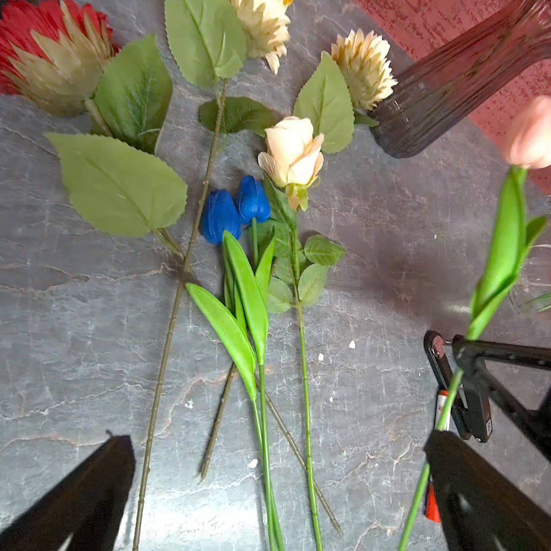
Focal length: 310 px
Input: Gripper pointing at the blue tulip at pixel (252,196) with under 1 cm of offset from its axis? Yes or no?
Output: No
Input: Where does the stem at pixel (222,98) sit laterally compared with the fingertips? A rough figure will do.
Output: Left: 6 cm
Input: Which direction and how far sideways to align the fingertips with the rose at pixel (292,161)? A rough figure will do.
Output: Right: 1 cm
Input: How much farther forward along the approach axis is the blue tulip at pixel (252,196) than the fingertips? A rough figure will do.
Output: 22 cm
Input: Along the approach axis only, how far from the fingertips to the stem at pixel (222,98)? A rough figure will do.
Output: 29 cm
Input: What is the remaining forward travel for the fingers to reach the rose at pixel (292,161)? A rough figure will do.
Output: 25 cm
